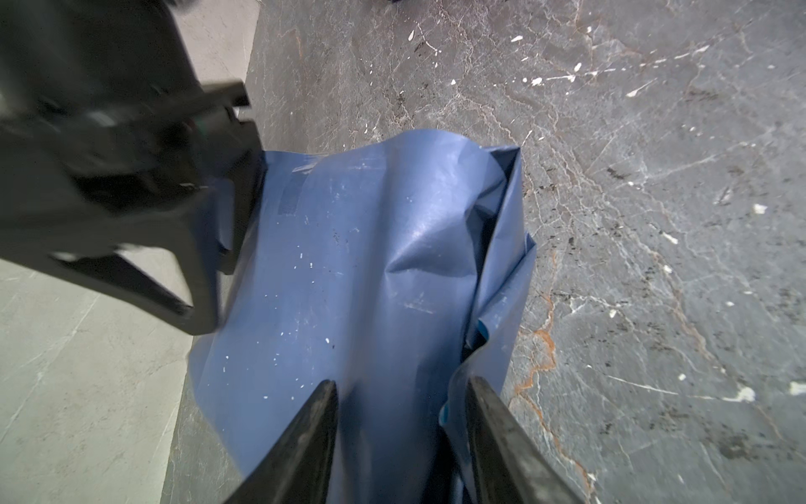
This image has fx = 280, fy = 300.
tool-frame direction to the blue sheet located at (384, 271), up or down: up
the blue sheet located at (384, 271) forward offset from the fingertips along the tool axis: 11mm
